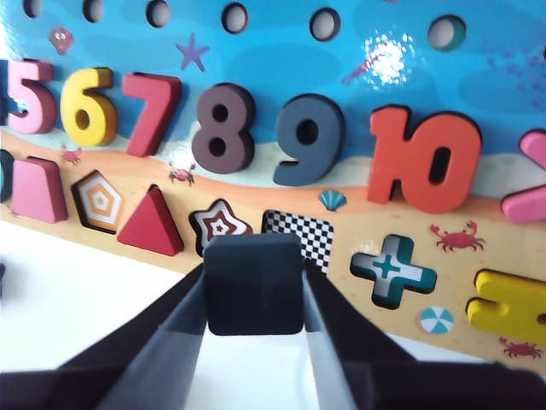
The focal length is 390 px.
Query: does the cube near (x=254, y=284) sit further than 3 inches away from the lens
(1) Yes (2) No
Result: 1
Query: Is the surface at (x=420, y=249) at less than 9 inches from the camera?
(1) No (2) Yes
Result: 2
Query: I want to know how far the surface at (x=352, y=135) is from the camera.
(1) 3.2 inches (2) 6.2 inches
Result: 2
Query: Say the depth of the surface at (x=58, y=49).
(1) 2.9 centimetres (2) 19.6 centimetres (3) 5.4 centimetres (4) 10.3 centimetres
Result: 2
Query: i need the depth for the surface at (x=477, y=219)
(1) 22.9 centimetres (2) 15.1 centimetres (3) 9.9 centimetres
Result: 2
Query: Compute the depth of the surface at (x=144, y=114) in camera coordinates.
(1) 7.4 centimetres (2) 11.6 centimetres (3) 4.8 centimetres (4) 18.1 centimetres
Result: 4
